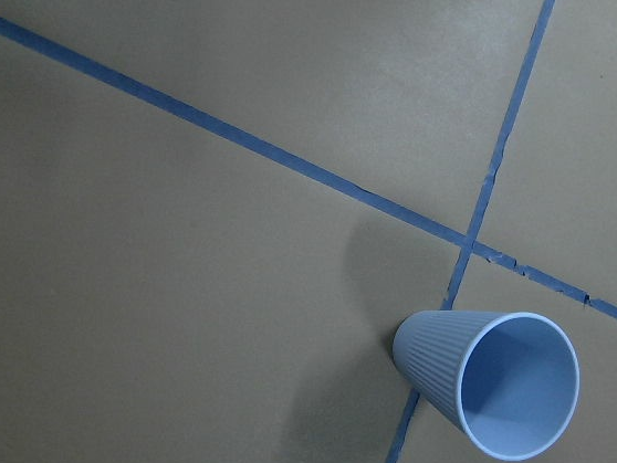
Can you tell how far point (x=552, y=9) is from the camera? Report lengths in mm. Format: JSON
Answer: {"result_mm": 420}
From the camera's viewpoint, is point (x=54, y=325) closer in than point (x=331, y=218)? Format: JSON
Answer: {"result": true}
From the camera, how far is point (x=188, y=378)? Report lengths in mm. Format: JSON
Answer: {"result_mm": 338}
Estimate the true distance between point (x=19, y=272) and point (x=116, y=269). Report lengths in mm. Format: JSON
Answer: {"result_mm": 54}
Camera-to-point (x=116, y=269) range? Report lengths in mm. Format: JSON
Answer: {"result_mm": 325}
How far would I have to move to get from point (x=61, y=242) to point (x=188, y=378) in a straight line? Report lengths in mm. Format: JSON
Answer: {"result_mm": 116}
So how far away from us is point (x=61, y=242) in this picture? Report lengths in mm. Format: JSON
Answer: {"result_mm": 316}
